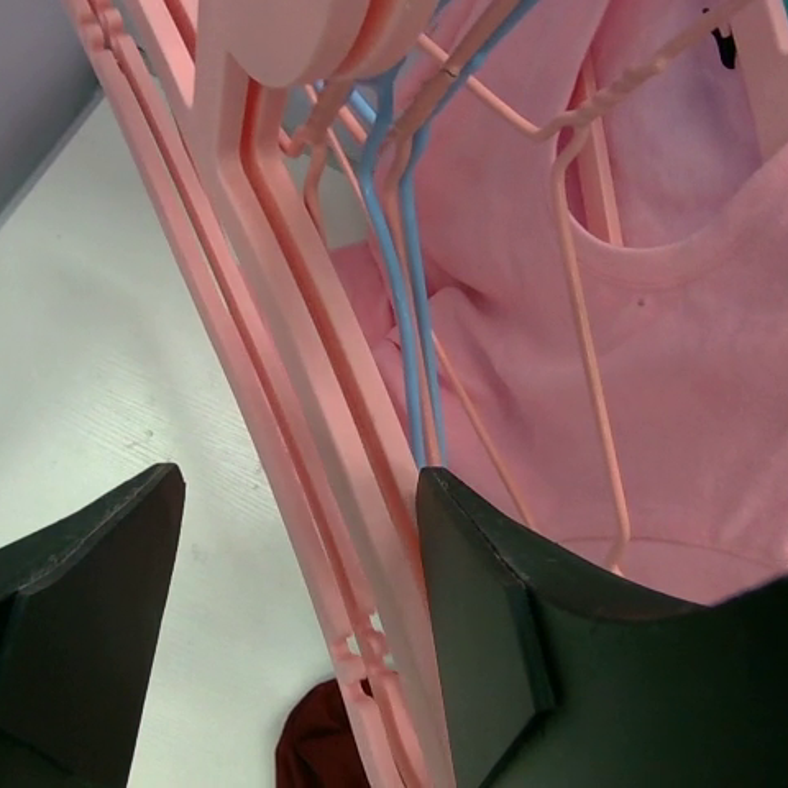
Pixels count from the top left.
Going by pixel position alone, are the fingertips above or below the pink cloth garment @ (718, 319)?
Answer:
Below.
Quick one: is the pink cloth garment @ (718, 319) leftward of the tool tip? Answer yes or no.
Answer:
No.
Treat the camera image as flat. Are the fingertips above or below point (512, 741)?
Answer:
Above.
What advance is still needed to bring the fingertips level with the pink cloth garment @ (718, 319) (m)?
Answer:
0.087
